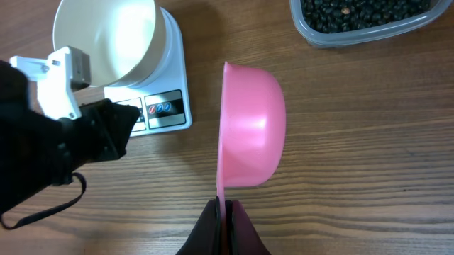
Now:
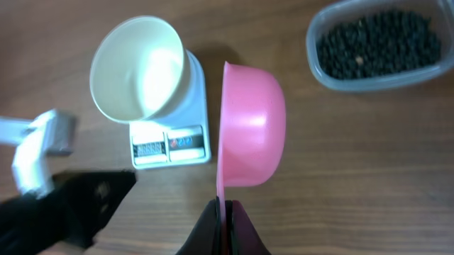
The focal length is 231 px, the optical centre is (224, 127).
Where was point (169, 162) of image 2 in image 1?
[149, 130]
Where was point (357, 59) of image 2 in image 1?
[344, 10]
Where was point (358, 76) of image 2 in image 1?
[344, 30]
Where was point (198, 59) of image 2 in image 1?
[174, 18]
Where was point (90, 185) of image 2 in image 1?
moved
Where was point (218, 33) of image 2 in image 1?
out of view
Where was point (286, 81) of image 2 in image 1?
[269, 39]
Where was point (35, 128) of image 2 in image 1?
moved
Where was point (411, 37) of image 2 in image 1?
out of view
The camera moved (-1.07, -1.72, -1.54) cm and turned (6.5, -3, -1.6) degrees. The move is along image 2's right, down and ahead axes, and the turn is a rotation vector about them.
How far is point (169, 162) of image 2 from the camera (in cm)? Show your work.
Same point in image 1: (149, 130)
Lens distortion: small
With the camera's turn undone = (149, 130) rotated by (-6.5, 3, 1.6) degrees = (161, 154)
Parallax in x = 161 − 169 = -8 px, too small to triangulate
Depth by eye ≈ 39.8 cm
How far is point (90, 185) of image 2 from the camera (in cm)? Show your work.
Same point in image 1: it moved, so can't triangulate
Depth by eye ≈ 23.0 cm
